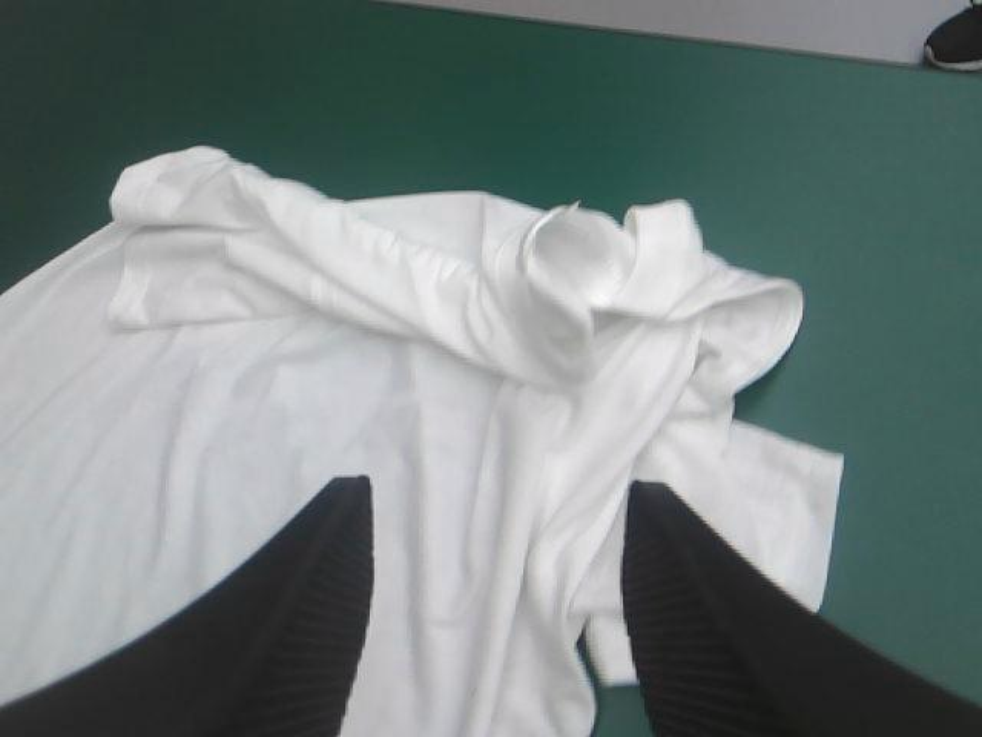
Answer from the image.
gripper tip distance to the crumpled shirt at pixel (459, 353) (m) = 0.315
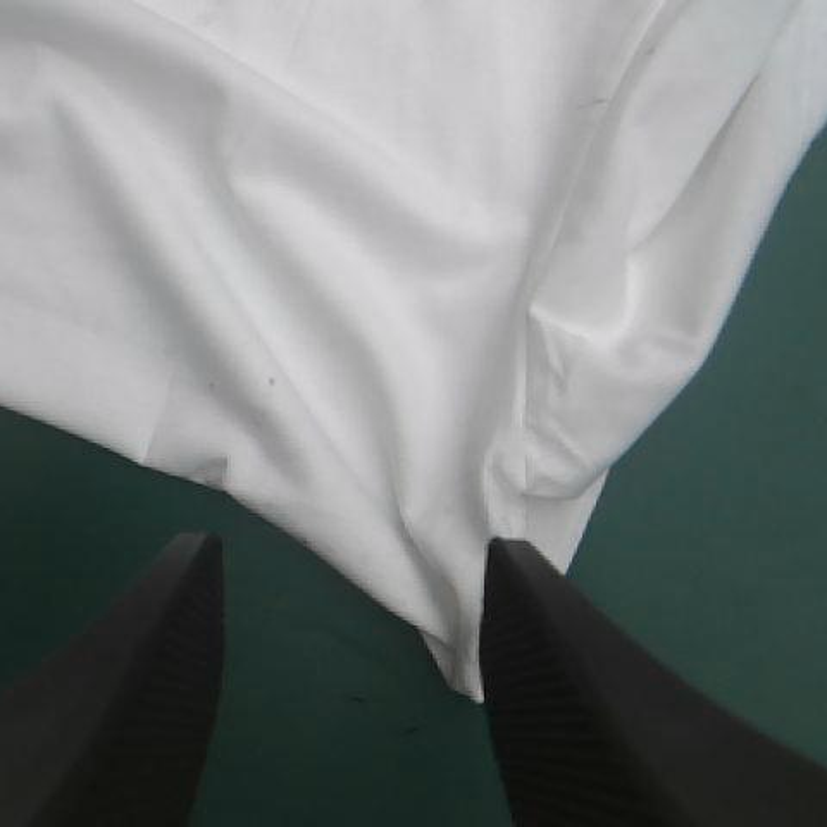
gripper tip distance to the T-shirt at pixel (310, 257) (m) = 0.185
